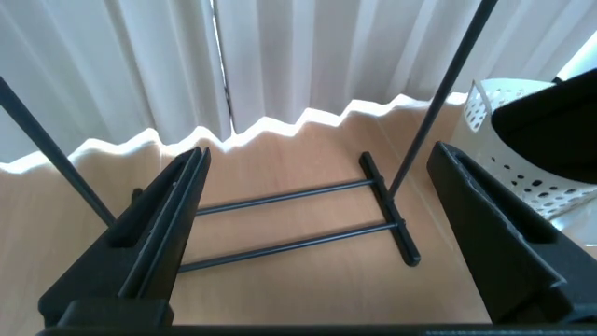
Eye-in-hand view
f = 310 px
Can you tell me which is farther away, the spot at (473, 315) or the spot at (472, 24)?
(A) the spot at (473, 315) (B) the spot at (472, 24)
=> (A)
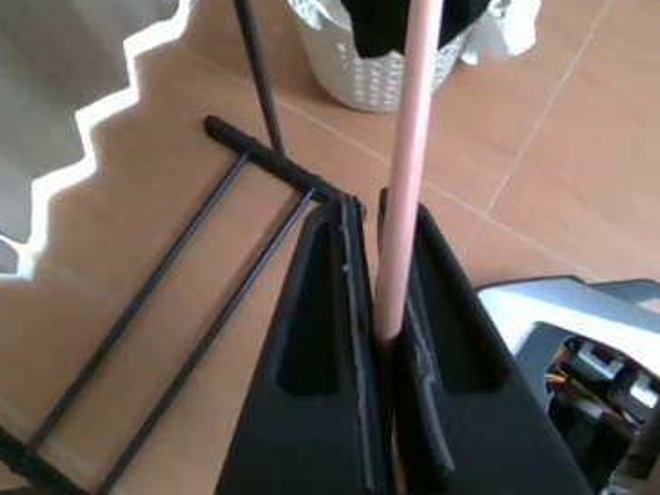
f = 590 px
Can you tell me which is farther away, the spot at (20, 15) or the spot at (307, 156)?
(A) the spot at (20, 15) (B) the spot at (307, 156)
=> (B)
